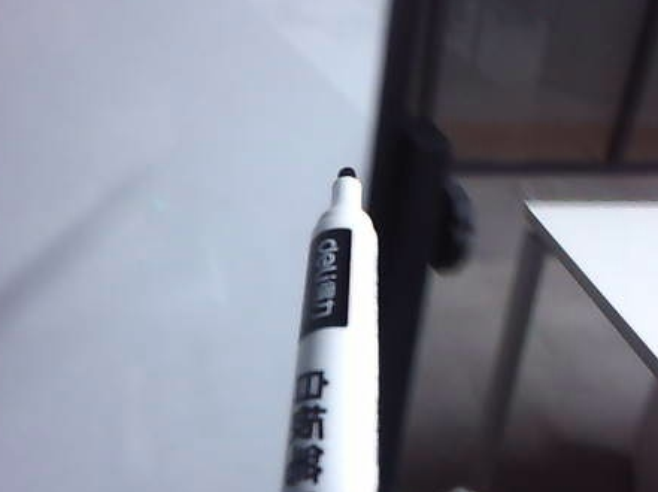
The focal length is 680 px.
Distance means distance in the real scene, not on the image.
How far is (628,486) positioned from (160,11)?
1.697 m

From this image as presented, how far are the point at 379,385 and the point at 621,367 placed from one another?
74.79 inches

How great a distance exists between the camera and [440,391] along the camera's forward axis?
1.880m

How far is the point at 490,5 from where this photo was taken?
2.925 metres

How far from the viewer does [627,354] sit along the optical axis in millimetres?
2092

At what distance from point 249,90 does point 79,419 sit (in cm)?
19.2

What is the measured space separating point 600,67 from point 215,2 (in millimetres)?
3216

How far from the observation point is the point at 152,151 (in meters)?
0.301

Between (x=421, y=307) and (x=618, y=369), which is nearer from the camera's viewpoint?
(x=421, y=307)

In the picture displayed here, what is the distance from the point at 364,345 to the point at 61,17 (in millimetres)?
210

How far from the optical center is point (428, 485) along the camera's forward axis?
1582 mm

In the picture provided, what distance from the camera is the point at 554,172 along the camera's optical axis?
3.346 metres

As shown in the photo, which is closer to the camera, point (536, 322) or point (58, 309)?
point (58, 309)

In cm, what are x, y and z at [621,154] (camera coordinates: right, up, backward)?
(146.8, 46.3, -331.8)

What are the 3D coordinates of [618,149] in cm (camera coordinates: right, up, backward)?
(145.0, 48.5, -331.2)

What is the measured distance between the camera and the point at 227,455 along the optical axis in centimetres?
39.7

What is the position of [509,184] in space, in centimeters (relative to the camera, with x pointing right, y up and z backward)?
(87.9, 30.3, -325.3)

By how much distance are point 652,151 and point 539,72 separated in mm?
759

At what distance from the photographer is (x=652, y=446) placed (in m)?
1.510

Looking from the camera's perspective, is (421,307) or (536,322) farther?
(536,322)

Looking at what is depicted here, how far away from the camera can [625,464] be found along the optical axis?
1670 millimetres
